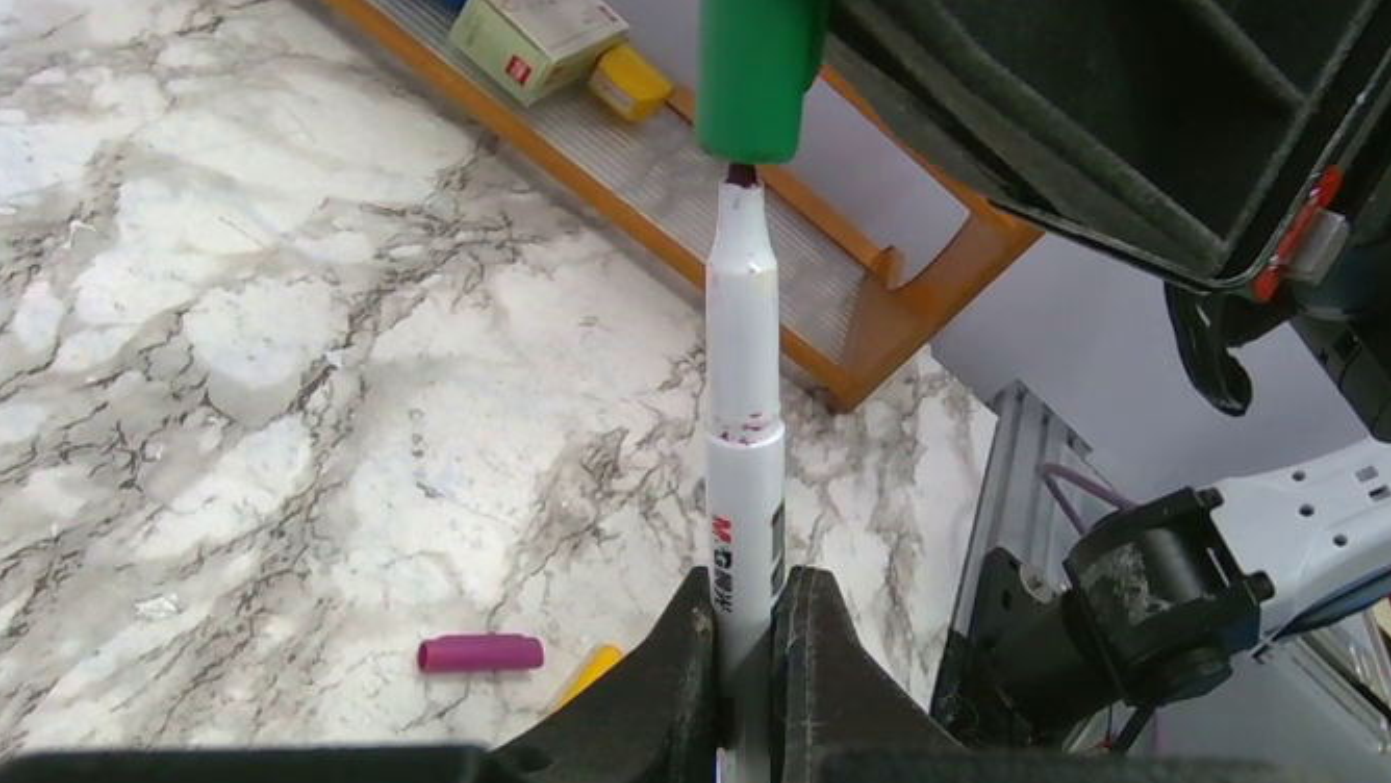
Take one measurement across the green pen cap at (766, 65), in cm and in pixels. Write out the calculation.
Real size ~ 1.2 cm
Endpoints: (697, 63), (820, 68)
Apparent size = sqrt((820 - 697)**2 + (68 - 63)**2) = 123 px
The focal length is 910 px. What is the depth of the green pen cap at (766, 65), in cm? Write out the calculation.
Depth = focal length * real size / apparent size = 910 * 1.2 / 123 = 8.9 cm
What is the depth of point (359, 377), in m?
0.355
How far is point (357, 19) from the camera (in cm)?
45.1
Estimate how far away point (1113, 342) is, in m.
0.706
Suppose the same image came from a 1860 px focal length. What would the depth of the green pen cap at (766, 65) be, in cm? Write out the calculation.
Depth = focal length * real size / apparent size = 1860 * 1.2 / 123 = 18.1 cm
